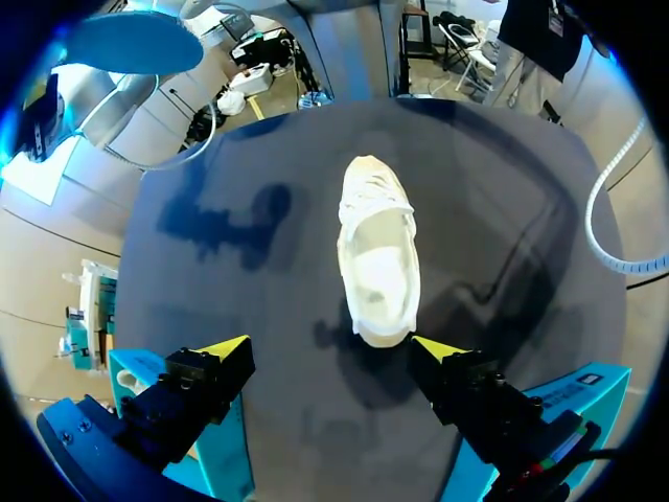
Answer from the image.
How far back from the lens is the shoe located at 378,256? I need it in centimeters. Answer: 29.7
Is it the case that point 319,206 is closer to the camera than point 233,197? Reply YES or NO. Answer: YES
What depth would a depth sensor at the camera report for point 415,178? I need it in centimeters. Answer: 35.8
